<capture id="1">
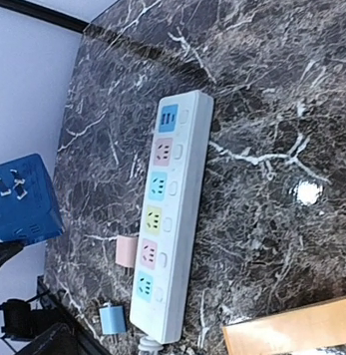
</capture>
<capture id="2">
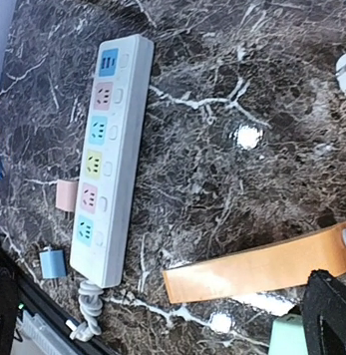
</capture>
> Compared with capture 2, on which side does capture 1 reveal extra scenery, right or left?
left
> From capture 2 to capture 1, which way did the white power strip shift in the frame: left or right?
right
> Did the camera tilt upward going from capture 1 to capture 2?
no
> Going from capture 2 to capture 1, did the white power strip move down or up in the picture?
down
